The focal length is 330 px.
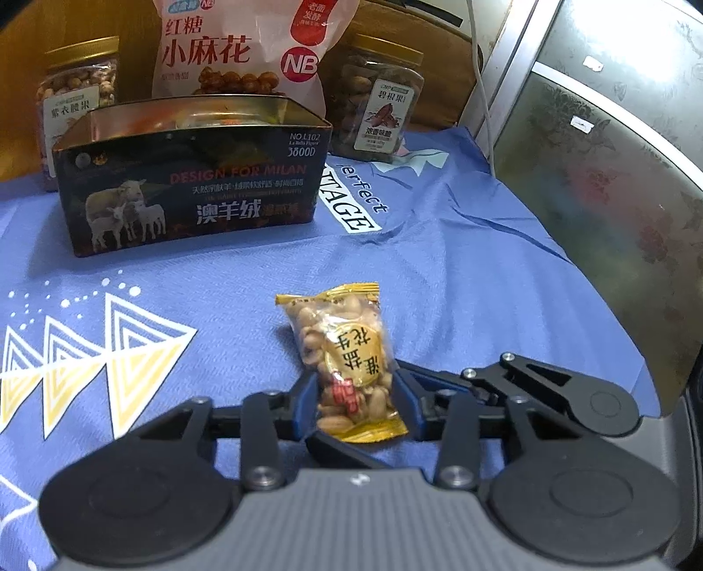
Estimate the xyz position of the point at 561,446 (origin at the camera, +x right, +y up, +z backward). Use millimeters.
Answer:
(48, -34, -61)

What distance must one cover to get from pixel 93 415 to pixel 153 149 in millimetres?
154

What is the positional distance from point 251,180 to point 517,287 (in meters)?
0.246

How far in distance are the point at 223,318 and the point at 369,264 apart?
0.113m

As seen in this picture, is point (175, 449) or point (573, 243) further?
point (573, 243)

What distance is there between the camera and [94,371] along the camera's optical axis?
0.411ft

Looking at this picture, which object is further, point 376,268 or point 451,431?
point 376,268

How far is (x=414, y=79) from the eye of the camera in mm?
327

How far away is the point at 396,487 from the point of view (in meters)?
0.056

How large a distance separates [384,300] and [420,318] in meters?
0.027

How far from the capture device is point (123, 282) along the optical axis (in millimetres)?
164

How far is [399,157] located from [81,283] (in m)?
0.405

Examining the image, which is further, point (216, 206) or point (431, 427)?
point (216, 206)

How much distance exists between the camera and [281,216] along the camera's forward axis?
0.247 meters

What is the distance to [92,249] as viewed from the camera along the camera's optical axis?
0.170 meters

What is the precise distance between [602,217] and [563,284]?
209mm

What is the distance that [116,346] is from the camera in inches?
5.49

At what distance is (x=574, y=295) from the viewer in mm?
314

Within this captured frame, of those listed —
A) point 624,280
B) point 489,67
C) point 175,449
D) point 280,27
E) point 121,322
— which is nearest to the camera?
point 175,449

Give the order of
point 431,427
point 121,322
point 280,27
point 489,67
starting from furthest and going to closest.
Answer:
point 489,67 > point 280,27 > point 121,322 > point 431,427

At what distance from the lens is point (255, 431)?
75mm

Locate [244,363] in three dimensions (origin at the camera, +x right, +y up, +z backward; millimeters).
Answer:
(-60, -32, -160)

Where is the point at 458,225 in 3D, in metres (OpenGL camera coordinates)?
(0.100, 0.077, -0.316)
